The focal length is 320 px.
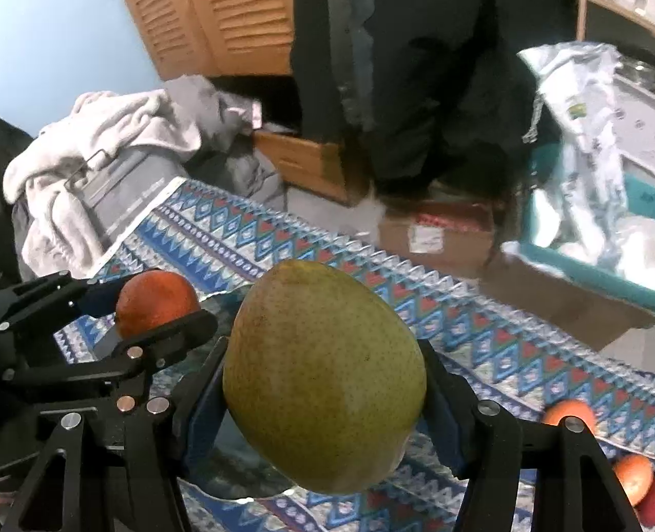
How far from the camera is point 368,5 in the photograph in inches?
13.61

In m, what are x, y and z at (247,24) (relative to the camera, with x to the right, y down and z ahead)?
(-0.187, -0.567, 0.569)

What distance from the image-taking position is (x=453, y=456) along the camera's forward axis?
0.067m

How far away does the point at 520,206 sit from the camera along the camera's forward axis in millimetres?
456

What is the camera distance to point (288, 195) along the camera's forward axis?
1.031 meters

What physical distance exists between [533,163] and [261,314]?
1.820ft

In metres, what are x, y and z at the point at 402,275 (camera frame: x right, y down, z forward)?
(0.088, 0.011, 0.366)

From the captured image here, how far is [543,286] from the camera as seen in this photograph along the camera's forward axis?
1.402 ft

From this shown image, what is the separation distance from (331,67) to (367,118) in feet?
0.379

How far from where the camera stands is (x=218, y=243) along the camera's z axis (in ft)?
1.522

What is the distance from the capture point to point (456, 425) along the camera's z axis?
7.0cm

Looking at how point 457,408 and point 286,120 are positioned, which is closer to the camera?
point 457,408

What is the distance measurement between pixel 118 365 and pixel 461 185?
2.715 ft

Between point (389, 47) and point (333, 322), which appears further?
point (389, 47)

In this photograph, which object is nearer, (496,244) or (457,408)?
(457,408)

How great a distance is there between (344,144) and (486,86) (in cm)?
41.3

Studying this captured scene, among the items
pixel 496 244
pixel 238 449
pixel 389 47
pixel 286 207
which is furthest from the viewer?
pixel 286 207

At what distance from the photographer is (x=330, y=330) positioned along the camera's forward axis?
0.083m

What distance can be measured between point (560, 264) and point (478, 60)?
34.0 cm

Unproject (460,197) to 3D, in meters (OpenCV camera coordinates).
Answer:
(0.335, -0.171, 0.735)

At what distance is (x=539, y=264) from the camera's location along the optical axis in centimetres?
39.4

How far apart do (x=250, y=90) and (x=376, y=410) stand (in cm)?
103.9

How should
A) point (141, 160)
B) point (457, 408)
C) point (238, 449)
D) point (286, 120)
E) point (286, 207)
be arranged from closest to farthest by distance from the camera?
point (457, 408) < point (238, 449) < point (141, 160) < point (286, 120) < point (286, 207)
